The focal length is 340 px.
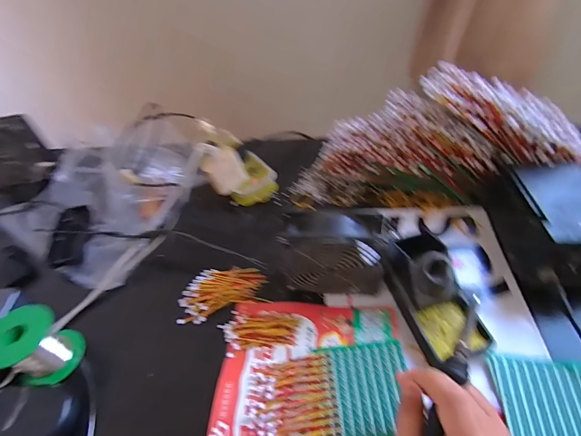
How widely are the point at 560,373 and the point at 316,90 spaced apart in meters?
0.921

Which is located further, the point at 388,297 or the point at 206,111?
the point at 206,111

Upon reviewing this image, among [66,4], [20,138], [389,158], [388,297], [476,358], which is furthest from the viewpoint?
[66,4]

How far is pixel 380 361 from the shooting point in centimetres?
37.6

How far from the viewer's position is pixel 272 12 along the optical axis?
3.206 feet

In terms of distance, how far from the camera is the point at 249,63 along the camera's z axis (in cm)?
102.3

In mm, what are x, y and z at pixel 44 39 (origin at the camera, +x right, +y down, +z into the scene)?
(-510, -370, 699)

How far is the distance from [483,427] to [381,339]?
0.511 ft

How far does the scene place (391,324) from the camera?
1.328ft

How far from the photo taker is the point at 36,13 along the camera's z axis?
66.6cm

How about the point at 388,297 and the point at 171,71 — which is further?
the point at 171,71

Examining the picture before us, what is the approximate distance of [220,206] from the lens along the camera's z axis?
1.820 ft

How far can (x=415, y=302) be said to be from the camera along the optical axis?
1.296 feet

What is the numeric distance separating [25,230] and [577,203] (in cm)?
78.6

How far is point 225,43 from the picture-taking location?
979 mm

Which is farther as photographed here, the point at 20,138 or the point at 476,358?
the point at 20,138

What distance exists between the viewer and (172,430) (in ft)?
1.483

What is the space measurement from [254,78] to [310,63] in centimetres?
18.0

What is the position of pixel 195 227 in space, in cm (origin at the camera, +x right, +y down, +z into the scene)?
(-14.7, 1.4, 52.3)

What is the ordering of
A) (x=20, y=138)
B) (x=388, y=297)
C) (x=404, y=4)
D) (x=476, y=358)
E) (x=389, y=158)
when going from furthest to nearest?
1. (x=404, y=4)
2. (x=20, y=138)
3. (x=389, y=158)
4. (x=388, y=297)
5. (x=476, y=358)

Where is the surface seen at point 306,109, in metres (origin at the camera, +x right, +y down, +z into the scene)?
(0.052, -0.345, 1.071)

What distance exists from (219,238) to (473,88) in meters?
0.408

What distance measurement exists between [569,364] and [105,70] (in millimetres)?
1030
